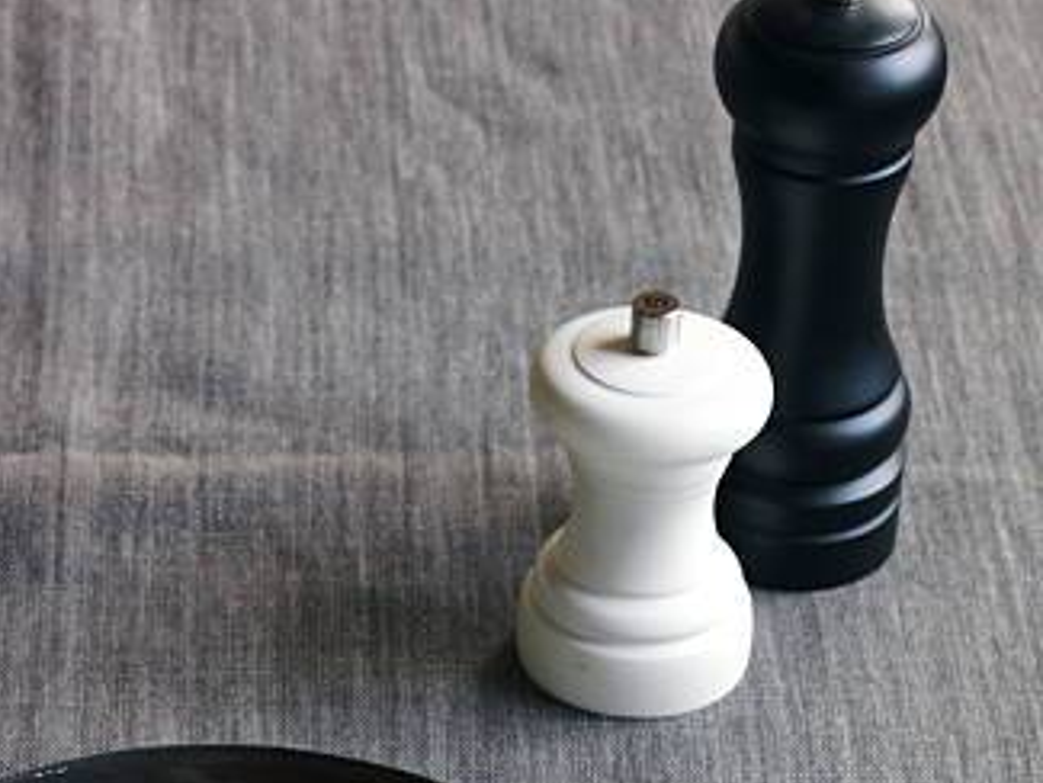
The camera is separated from the black pepper mill located at <819, 261> by 1.25 m.
From the look of it, the white salt mill located at <643, 511> is 1.21 m from the camera.
